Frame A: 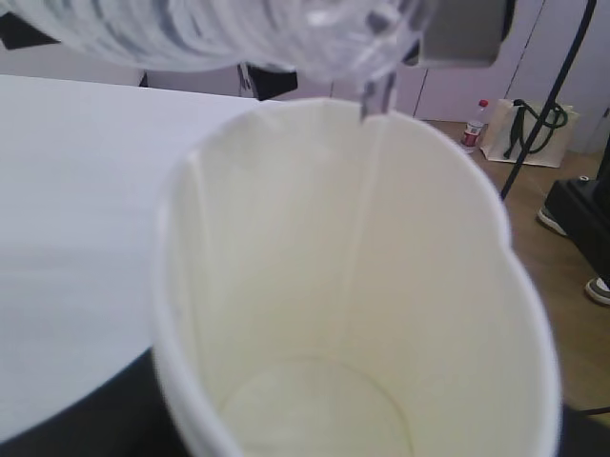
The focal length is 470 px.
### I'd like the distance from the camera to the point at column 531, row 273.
1.50 m.

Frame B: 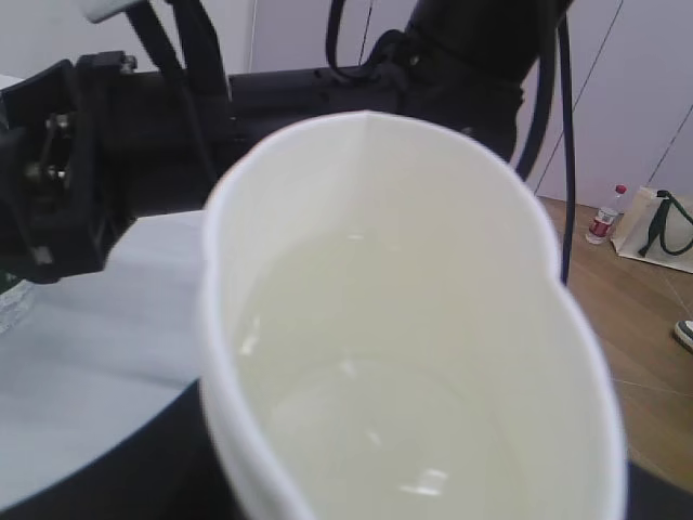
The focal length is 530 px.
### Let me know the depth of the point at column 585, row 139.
2.06 m.

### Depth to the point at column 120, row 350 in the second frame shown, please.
0.25 m.

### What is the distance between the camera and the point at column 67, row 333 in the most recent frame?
0.25 m.

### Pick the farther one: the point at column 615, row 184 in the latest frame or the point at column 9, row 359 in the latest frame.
The point at column 615, row 184 in the latest frame.

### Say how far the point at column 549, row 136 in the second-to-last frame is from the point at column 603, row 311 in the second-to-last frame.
0.90 m.

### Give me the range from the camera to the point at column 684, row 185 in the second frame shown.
2.12 m.

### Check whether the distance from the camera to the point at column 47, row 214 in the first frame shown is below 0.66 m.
Yes.

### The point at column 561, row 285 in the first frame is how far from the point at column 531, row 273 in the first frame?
0.09 m.

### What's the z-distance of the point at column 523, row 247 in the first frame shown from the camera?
1.60 m.

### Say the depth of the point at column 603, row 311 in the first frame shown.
1.40 m.

